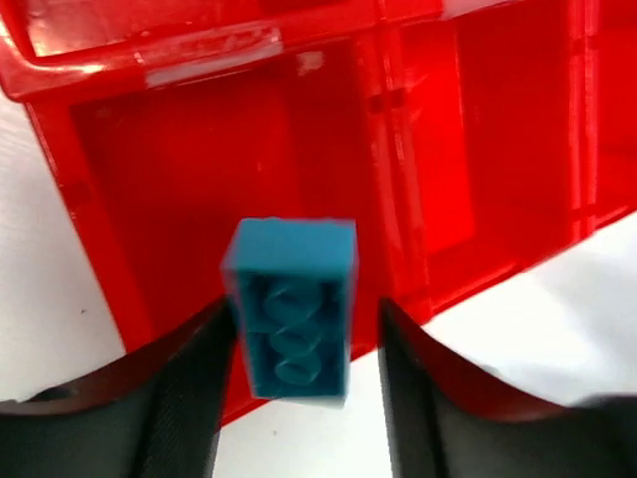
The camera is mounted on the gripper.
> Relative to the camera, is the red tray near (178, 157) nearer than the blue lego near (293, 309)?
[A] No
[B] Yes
[A]
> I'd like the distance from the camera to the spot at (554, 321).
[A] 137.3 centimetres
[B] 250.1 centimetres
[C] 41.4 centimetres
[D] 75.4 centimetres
[C]
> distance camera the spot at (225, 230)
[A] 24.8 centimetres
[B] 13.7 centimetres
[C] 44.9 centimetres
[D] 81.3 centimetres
[A]
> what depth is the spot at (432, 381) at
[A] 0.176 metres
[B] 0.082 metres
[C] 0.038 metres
[B]
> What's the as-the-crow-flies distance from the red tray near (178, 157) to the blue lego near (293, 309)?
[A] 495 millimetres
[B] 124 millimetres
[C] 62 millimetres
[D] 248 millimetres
[B]
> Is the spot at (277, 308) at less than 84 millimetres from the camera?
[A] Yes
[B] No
[B]
